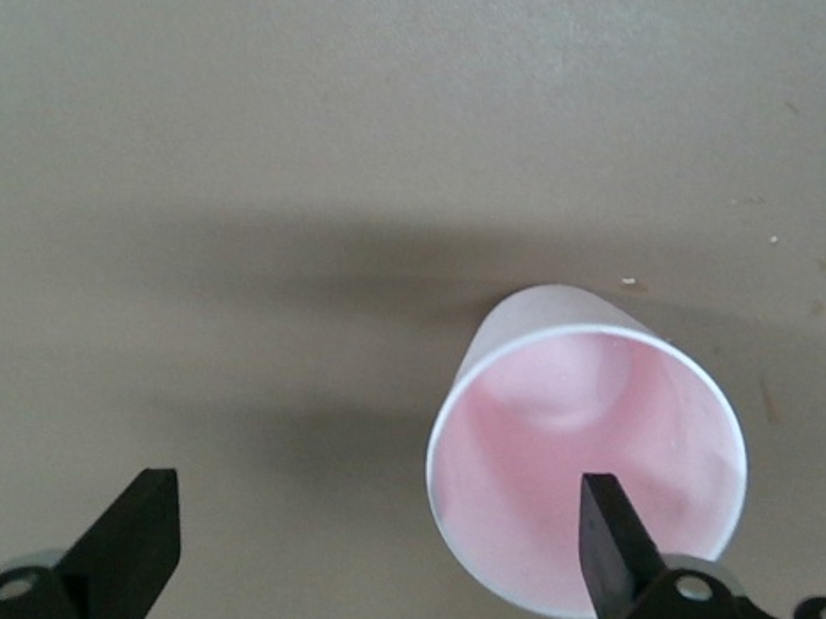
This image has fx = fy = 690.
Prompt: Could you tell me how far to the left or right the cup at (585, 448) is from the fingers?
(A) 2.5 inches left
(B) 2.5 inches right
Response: (B) 2.5 inches right

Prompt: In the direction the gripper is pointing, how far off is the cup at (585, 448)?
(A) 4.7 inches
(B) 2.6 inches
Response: (B) 2.6 inches

